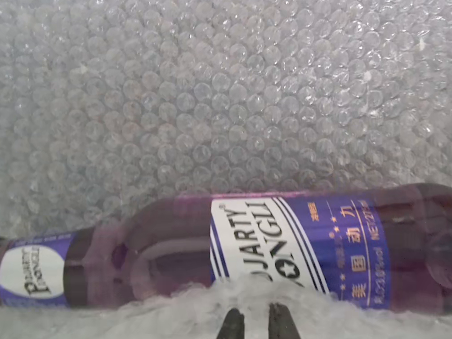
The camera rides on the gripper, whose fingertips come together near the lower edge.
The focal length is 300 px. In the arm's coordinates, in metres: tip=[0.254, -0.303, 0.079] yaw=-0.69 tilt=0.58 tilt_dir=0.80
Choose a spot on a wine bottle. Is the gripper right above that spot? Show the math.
Wine bottle: pixel (293, 247)
Going straight down, the gripper lands at: (249, 276)
Gap right in the image ≈ 0.012 m
Gap up in the image ≈ 0.024 m
Image right, in the arm's axes = (cos(yaw), sin(yaw)) = (cos(-0.69), sin(-0.69)) = (0.771, -0.637)
Image up, in the arm's axes = (-sin(yaw), cos(yaw)) = (0.637, 0.771)
Move = gap right × image right + gap up × image up = 0.012 × (0.771, -0.637) + 0.024 × (0.637, 0.771) = (0.025, 0.011) m
Goal = tip + move = (0.254, -0.303) + (0.025, 0.011) = (0.279, -0.292) m
Length of the move = √(0.025² + 0.011²) = 0.027 m
Lined up (within 0.02 m)? 0.027 ≥ 0.02, so no
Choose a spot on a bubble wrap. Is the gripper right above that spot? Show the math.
Bubble wrap: pixel (224, 65)
Going straight down, the gripper lands at: (249, 276)
Gap right in the image ≈ -0.014 m
Gap up in the image ≈ 0.106 m
Image right, in the arm's axes = (cos(yaw), sin(yaw)) = (cos(-0.69), sin(-0.69)) = (0.771, -0.637)
Image up, in the arm's axes = (-sin(yaw), cos(yaw)) = (0.637, 0.771)
Move = gap right × image right + gap up × image up = -0.014 × (0.771, -0.637) + 0.106 × (0.637, 0.771) = (0.057, 0.091) m
Goal = tip + move = (0.254, -0.303) + (0.057, 0.091) = (0.311, -0.212) m
Length of the move = √(0.057² + 0.091²) = 0.107 m
Lined up (within 0.02 m)? 0.107 ≥ 0.02, so no
